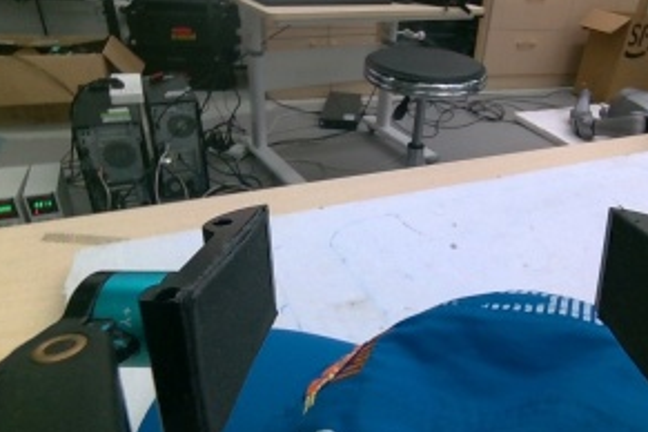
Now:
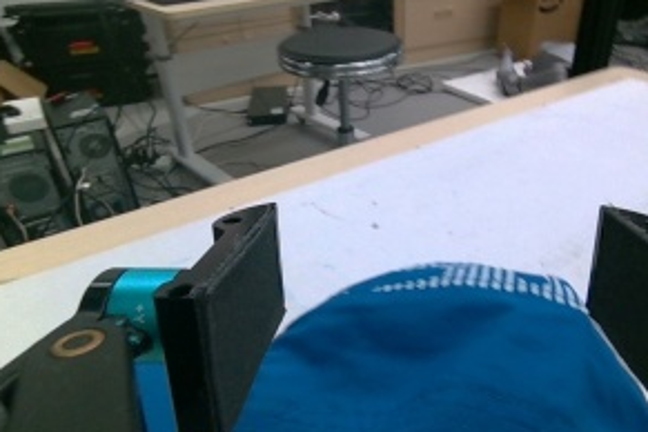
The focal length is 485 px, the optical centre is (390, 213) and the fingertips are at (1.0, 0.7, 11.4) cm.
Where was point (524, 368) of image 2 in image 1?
[620, 400]
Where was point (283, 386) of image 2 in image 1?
[396, 376]
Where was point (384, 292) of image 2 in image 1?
[491, 309]
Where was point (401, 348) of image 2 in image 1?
[504, 363]
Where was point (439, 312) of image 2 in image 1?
[541, 337]
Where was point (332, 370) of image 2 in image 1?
[441, 370]
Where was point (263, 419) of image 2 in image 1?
[378, 400]
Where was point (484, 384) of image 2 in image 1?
[585, 406]
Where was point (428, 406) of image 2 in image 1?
[537, 414]
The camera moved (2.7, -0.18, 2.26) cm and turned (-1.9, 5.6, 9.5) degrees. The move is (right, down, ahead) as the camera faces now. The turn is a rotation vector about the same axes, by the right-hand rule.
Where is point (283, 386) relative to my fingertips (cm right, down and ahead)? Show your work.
Match in image 1: (396, 376)
Lens distortion: small
Without the rotation = (396, 376) rotated by (1.9, -5.6, -9.5) degrees = (374, 359)
Disparity in x = 374 - 283 = 91 px
Pixels from centre = 374 - 390 = -16 px
Depth = (focal length * move right - pixels from centre * move ahead) / disparity = (485 * 2.7 - (-16) * 2.26) / 91 = (1309.5 - (-36.16)) / 91 = 1345.66 / 91 = 14.8 cm
Right of the camera = (x - centre x) * depth / focal length = (283 - 390) * 14.8 / 485 = -3.3 cm
Down from the camera = (y - centre y) * depth / focal length = (386 - 213) * 14.8 / 485 = 5.3 cm
Offset = (right, down, depth) - fingertips = (-3.3, 5.3, 14.8) - (1.0, 0.7, 11.4) = (-4.3, 4.6, 3.4) cm
Would the fingertips close on that exact spot? no
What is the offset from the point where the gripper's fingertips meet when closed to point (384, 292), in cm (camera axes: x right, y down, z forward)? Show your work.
Match in image 1: (491, 309)
Lens distortion: small
Without the rotation = (491, 309) rotated by (1.9, -5.6, -9.5) degrees = (455, 277)
Disparity in x = 455 - 384 = 71 px
Pixels from centre = 455 - 390 = 65 px
Depth = (focal length * move right - pixels from centre * move ahead) / disparity = (485 * 2.7 - 65 * 2.26) / 71 = (1309.5 - 146.9) / 71 = 1162.6 / 71 = 16.4 cm
Right of the camera = (x - centre x) * depth / focal length = (384 - 390) * 16.4 / 485 = -0.2 cm
Down from the camera = (y - centre y) * depth / focal length = (292 - 213) * 16.4 / 485 = 2.7 cm
Offset = (right, down, depth) - fingertips = (-0.2, 2.7, 16.4) - (1.0, 0.7, 11.4) = (-1.2, 2.0, 5.0) cm
Would the fingertips close on that exact spot? no
